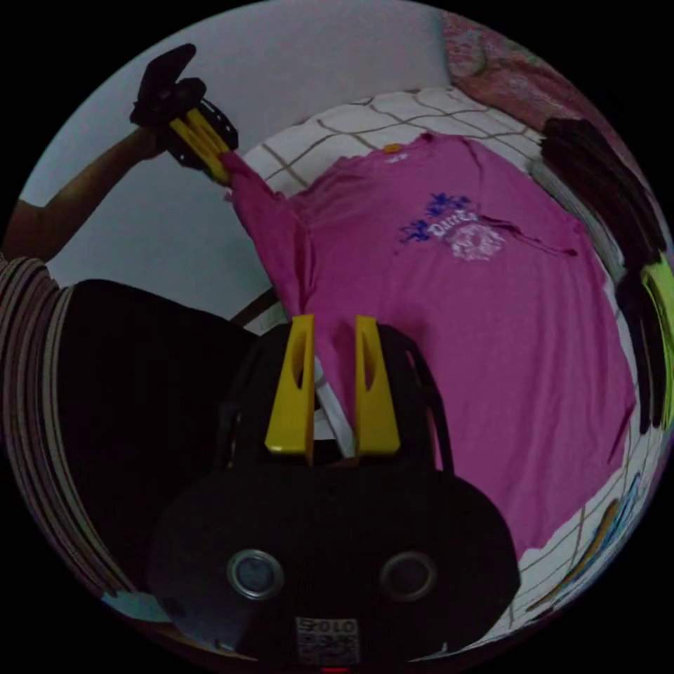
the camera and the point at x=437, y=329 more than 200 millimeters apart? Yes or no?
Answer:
Yes.
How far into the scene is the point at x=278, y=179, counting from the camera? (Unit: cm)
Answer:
49.0 centimeters.
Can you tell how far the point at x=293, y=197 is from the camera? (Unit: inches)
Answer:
16.8 inches.
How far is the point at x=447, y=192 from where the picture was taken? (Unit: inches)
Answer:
12.1 inches.
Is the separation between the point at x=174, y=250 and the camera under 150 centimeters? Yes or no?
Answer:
Yes.
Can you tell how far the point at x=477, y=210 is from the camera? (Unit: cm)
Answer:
28.1 centimeters.
